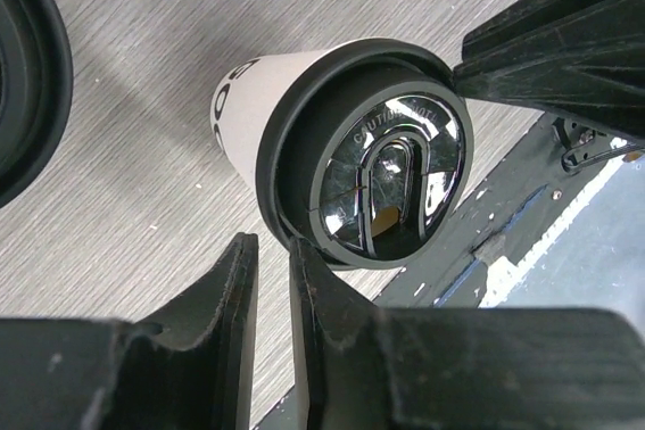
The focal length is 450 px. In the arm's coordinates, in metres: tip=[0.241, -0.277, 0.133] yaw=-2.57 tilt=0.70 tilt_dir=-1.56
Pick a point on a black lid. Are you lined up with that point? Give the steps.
Black lid: pixel (378, 168)
Spot straight below the gripper: (187, 163)
Gap right in the image ≈ 0.038 m
Gap up in the image ≈ 0.023 m
Image right, in the arm's axes = (cos(yaw), sin(yaw)) = (cos(-2.57), sin(-2.57)) = (-0.841, -0.541)
Image up, in the arm's axes = (-sin(yaw), cos(yaw)) = (0.541, -0.841)
Move = gap right × image right + gap up × image up = 0.038 × (-0.841, -0.541) + 0.023 × (0.541, -0.841) = (-0.020, -0.040) m
Target = tip + move = (0.241, -0.277) + (-0.020, -0.040) = (0.221, -0.317) m
Distance to move = √((-0.020)² + (-0.040)²) = 0.045 m
Lined up (within 0.02 m)? 0.045 ≥ 0.02, so no
